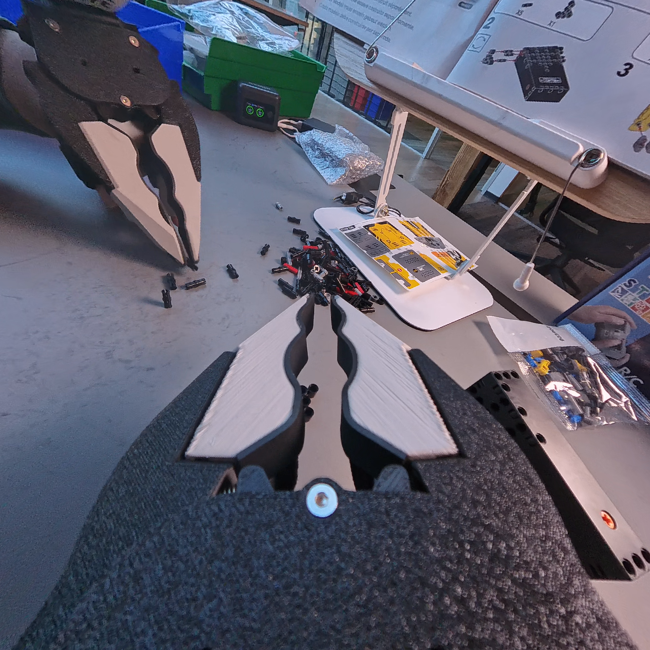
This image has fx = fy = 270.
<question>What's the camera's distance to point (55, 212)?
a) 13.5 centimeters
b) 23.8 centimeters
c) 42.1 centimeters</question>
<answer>b</answer>
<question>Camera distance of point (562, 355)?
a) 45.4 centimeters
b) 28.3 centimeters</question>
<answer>b</answer>
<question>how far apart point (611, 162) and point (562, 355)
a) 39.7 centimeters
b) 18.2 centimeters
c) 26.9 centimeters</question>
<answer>b</answer>
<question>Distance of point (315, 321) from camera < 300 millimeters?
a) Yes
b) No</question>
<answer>a</answer>
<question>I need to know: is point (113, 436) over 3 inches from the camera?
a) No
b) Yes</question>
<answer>b</answer>
